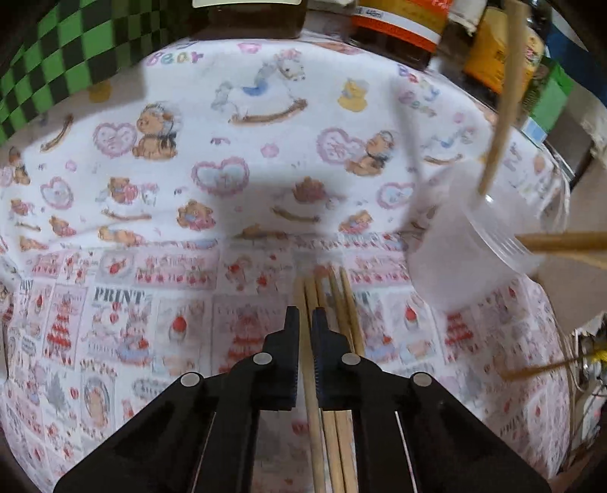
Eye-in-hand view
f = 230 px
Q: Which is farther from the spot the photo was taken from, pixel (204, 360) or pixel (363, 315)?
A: Pixel (363, 315)
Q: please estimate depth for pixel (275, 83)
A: 8.8 centimetres
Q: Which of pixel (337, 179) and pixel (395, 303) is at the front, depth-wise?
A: Pixel (337, 179)
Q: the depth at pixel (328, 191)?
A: 15.9 centimetres
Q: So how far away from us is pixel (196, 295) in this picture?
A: 15.3 centimetres
